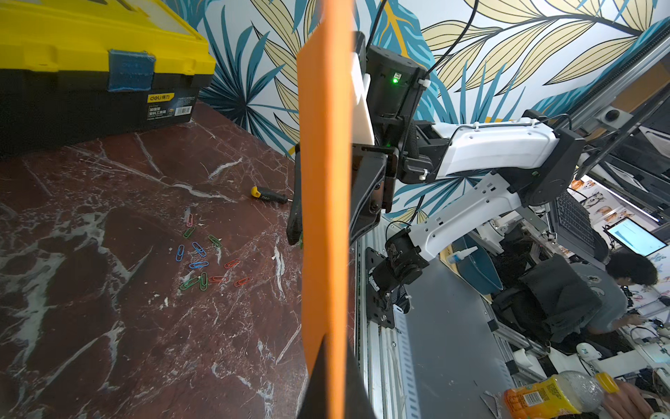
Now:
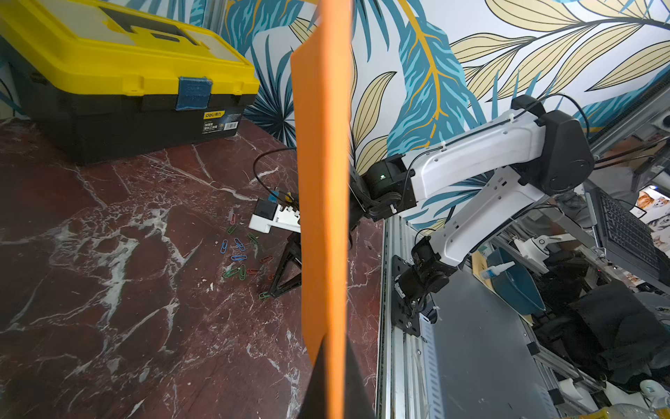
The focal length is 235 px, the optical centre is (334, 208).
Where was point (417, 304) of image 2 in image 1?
[391, 296]
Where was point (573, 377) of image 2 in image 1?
[524, 347]
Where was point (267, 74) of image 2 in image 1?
[225, 51]
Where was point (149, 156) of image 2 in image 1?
[77, 148]
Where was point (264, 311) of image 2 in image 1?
[231, 323]
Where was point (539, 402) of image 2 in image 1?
[499, 374]
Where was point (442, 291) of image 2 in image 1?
[415, 281]
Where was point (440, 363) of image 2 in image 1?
[414, 352]
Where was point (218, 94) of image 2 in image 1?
[165, 73]
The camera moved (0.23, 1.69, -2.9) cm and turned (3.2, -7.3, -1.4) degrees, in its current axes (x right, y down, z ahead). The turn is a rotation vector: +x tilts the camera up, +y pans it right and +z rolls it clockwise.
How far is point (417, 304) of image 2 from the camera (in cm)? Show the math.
In image 1: (391, 296)
Lens distortion: small
With the camera's turn undone = (391, 296) rotated by (-3.2, 7.3, 1.4) degrees = (423, 317)
Shift in y = 317 - 304 = 13 px
Pixels from centre = 317 - 208 = 109 px
Depth = (focal length * move down - pixels from centre * move ahead) / shift = (235 * 1.69 - 109 * (-2.9)) / 13 = (397.15 - (-316.1)) / 13 = 713.25 / 13 = 54.9 cm
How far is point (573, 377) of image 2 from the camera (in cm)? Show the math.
In image 1: (524, 347)
Lens distortion: small, but non-square pixels can throw off triangulation
Depth: about 69.9 cm
